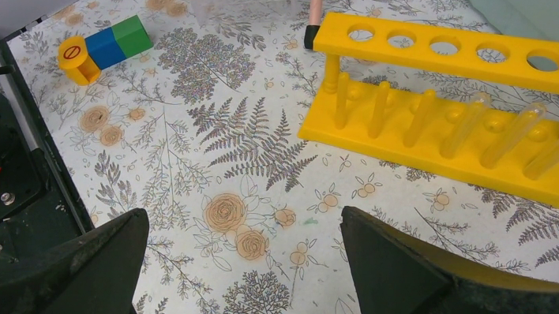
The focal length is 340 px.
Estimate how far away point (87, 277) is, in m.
0.093
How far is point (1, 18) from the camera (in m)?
0.579
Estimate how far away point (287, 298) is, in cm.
27.7
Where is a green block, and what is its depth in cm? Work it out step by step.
Pixel: (132, 37)
Opposite edges: (117, 43), (145, 30)
Apparent size = sqrt((145 - 117)^2 + (43 - 30)^2) = 31 px
Actual size ≈ 3.9 cm
Depth = focal length * actual size / apparent size = 340 * 3.9 / 31 = 42.8 cm
